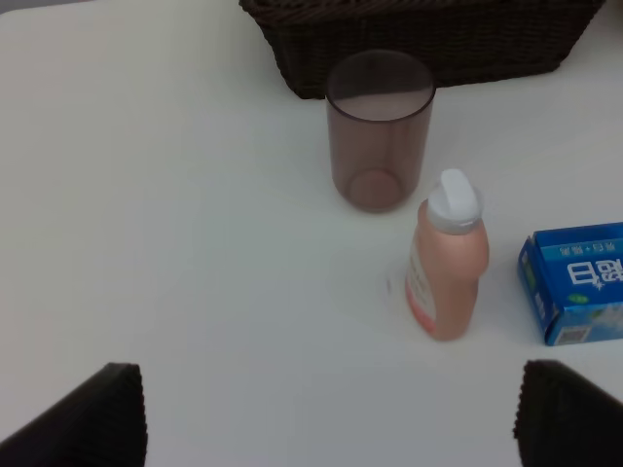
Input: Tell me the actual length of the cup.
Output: About 116 mm
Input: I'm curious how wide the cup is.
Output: About 67 mm
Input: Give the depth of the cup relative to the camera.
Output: About 363 mm
